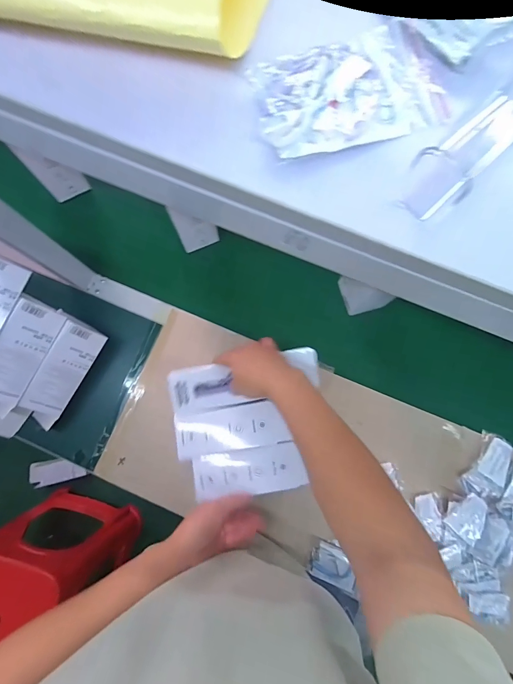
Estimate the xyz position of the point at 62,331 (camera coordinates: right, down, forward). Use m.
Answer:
(-0.328, -0.017, 0.567)

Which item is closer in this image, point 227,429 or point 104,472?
point 227,429

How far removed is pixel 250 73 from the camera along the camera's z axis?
191mm

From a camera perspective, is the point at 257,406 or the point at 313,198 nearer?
the point at 313,198

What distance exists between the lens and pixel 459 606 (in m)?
0.265

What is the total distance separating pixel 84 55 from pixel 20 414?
0.608 m

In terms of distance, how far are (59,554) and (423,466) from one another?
1149 millimetres

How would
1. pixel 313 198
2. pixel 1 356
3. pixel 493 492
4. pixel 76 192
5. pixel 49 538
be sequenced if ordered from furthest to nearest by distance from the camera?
pixel 49 538
pixel 76 192
pixel 493 492
pixel 1 356
pixel 313 198

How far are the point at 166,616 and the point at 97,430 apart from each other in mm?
393

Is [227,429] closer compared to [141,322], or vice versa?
[227,429]

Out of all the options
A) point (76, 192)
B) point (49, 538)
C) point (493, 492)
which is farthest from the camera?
point (49, 538)

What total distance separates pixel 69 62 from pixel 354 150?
195 millimetres

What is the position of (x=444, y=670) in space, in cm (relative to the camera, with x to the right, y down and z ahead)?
(11.9, 20.8, 21.2)

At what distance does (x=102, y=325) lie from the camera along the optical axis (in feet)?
2.173

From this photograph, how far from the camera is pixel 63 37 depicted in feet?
0.700

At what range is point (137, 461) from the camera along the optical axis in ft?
2.051

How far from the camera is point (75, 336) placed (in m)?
0.579

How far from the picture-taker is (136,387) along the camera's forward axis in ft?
2.100

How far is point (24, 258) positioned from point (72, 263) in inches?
3.08

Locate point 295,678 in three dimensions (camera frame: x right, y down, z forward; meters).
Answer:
(0.027, 0.238, 0.236)

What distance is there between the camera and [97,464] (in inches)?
24.26

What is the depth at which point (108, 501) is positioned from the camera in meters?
1.315

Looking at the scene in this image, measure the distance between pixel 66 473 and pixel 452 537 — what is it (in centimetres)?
130.7
